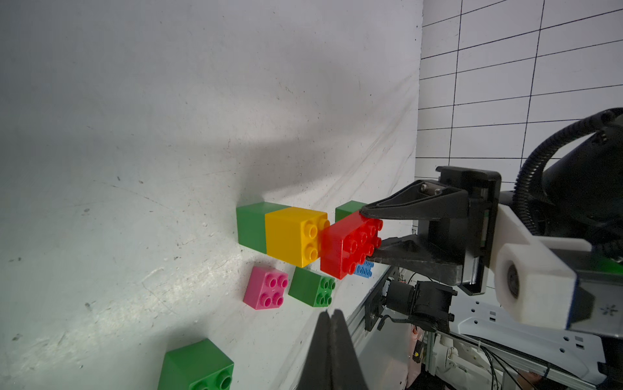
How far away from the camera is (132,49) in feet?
0.419

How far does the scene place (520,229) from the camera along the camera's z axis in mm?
141

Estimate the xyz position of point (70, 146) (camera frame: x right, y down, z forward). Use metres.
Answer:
(-0.129, -0.024, 0.112)

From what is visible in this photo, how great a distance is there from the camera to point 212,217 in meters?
0.175

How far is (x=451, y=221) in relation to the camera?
18.9 centimetres

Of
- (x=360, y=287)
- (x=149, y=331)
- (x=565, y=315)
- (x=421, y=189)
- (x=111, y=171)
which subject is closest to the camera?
(x=565, y=315)

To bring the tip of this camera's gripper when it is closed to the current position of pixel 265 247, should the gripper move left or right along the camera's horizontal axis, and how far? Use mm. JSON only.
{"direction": "left", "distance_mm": 45}

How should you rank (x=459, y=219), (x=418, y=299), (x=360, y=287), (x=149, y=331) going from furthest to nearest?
(x=418, y=299)
(x=360, y=287)
(x=459, y=219)
(x=149, y=331)

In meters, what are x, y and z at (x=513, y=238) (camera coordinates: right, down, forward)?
(0.130, 0.027, 0.149)

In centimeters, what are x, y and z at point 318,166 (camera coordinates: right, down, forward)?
(-0.4, -3.6, 28.4)

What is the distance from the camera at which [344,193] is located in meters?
0.343

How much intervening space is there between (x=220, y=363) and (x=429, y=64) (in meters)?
0.797

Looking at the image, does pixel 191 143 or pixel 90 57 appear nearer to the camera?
pixel 90 57

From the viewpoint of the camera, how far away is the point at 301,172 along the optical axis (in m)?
0.258

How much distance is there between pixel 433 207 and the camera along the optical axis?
17.6 centimetres

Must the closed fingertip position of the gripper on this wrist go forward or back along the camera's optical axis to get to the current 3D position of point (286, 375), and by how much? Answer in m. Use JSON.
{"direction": "back", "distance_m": 0.033}

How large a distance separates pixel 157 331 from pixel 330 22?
1.123ft

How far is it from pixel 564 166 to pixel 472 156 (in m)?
0.515

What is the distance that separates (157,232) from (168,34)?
0.395 ft

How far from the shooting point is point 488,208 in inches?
6.96

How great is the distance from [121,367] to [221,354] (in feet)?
0.194

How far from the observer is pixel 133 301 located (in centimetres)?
13.9

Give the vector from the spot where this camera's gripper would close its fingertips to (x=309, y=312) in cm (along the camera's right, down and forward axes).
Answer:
(-1.7, 9.6, 20.0)

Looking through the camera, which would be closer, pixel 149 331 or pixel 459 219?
pixel 149 331

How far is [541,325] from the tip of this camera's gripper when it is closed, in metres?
0.114

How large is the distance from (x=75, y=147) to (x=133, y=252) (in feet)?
0.203

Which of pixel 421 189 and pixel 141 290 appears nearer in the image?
pixel 141 290
